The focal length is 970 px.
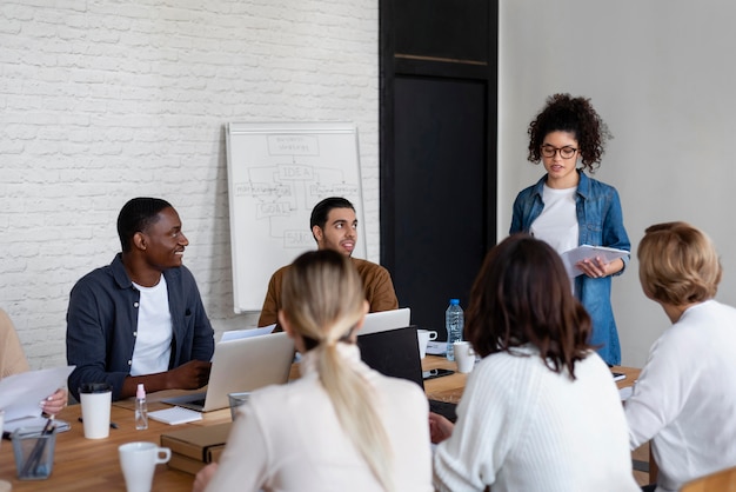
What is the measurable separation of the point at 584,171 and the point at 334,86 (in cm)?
157

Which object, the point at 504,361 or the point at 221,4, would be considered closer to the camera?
the point at 504,361

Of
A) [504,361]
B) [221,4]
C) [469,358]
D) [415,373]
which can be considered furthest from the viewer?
[221,4]

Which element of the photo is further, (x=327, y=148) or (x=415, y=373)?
(x=327, y=148)

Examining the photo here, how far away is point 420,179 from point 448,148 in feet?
1.02

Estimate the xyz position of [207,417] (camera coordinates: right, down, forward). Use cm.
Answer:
(-43, 46, 261)

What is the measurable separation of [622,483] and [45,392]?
4.58 ft

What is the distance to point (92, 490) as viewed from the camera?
1.98 metres

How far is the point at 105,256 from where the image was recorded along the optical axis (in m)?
4.60

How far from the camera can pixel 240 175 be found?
5027mm

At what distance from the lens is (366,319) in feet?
9.38

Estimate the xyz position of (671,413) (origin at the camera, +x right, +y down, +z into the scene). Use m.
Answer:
(0.70, 0.39, 2.24)

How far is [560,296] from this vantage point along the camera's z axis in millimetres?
1878

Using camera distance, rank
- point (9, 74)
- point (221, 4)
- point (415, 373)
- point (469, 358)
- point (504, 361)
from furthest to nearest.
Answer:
1. point (221, 4)
2. point (9, 74)
3. point (469, 358)
4. point (415, 373)
5. point (504, 361)

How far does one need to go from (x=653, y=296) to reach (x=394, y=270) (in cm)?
352

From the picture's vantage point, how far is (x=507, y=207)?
6.41 m

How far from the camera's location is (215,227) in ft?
16.6

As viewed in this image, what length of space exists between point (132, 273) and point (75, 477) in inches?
50.3

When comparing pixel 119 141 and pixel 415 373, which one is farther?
pixel 119 141

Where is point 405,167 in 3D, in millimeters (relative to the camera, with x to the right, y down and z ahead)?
(226, -477, 5922)

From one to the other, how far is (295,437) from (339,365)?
5.3 inches

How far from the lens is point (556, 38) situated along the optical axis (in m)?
6.07

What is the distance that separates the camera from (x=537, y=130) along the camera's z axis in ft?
13.5
